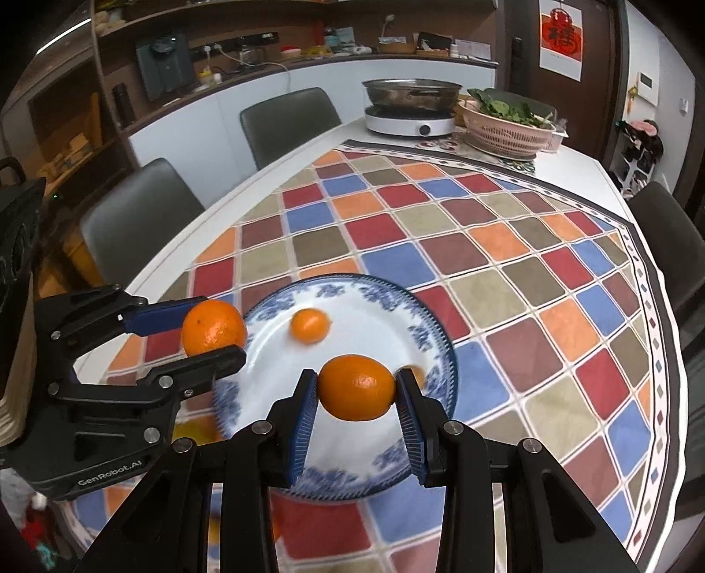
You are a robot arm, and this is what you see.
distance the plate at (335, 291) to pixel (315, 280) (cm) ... 2.7
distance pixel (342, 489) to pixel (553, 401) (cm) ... 19.6
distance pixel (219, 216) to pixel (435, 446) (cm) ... 49.8
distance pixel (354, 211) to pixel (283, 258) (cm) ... 13.1
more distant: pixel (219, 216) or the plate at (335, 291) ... pixel (219, 216)
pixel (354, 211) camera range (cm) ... 38.7
